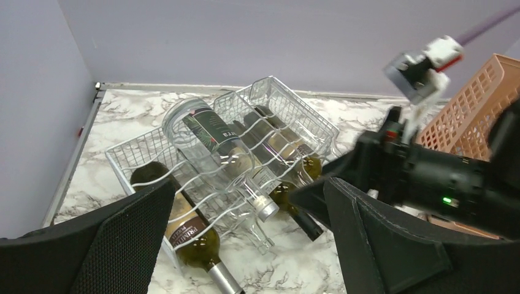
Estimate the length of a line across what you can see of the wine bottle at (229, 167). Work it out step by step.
True span ≈ 23.1 cm
Edges: (174, 106), (271, 215)
Span in the image = √((271 - 174)² + (215 - 106)²) = 146 px
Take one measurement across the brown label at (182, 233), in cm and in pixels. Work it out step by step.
True span ≈ 6.0 cm
Edges: (170, 242), (202, 220)
Span in the image = √((202 - 170)² + (242 - 220)²) = 39 px
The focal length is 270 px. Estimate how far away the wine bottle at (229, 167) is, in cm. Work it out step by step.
Depth = focal length × true span / span in the image = 270 × 23.1 / 146 = 42.7 cm
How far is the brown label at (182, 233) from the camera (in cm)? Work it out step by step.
Depth = focal length × true span / span in the image = 270 × 6.0 / 39 = 41.5 cm
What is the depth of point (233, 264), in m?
0.48
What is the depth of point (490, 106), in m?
0.61
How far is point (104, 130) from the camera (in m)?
0.62
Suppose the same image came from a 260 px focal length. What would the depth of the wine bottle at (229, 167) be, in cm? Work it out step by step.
Depth = focal length × true span / span in the image = 260 × 23.1 / 146 = 41.1 cm
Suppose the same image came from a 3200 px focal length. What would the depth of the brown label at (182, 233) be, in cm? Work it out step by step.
Depth = focal length × true span / span in the image = 3200 × 6.0 / 39 = 492.3 cm
